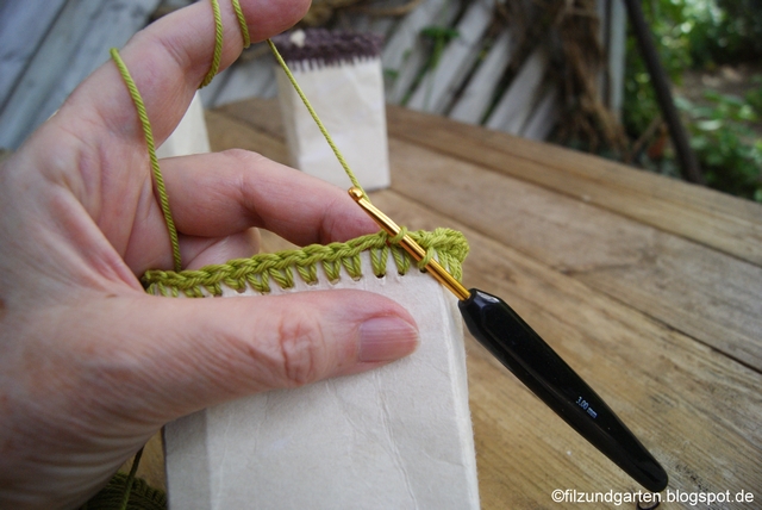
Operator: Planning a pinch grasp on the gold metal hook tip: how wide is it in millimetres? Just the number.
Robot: 3
